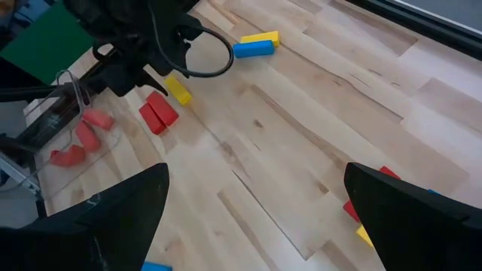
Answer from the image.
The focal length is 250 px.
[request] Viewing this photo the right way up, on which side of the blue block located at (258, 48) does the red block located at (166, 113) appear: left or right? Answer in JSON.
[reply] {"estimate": "left"}
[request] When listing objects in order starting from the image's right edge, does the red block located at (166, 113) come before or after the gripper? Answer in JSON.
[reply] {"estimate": "after"}
